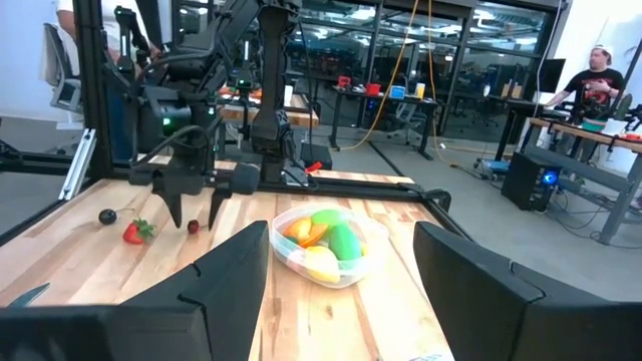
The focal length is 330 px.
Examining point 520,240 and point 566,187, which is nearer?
point 520,240

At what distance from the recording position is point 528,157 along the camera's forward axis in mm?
3205

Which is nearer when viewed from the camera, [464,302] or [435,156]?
[464,302]

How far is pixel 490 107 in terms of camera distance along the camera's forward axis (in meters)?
4.698

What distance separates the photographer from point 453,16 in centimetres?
429.1

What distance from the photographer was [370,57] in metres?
4.315

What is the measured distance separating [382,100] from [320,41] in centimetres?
115.9

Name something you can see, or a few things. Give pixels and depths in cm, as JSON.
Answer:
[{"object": "desk", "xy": [605, 137], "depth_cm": 257.8}]

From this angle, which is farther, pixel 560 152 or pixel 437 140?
pixel 437 140

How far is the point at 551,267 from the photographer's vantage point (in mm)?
2169

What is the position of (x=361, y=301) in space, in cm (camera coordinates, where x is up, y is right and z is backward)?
(-16.3, 5.5, -43.5)

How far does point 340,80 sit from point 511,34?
243.9 cm

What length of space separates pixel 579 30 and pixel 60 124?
5.838 metres

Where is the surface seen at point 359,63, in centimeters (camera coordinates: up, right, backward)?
(157.5, 53.1, -442.6)

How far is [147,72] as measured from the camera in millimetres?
400

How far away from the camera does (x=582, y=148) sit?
10.507ft

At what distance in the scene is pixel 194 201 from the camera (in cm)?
64.3

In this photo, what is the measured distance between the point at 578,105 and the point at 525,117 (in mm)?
549
